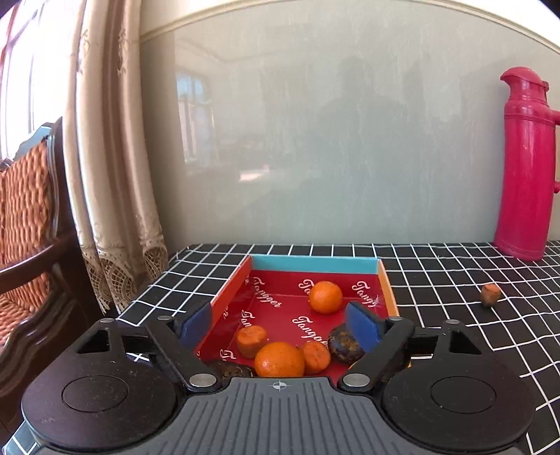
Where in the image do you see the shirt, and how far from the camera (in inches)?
I don't see the shirt anywhere in the frame.
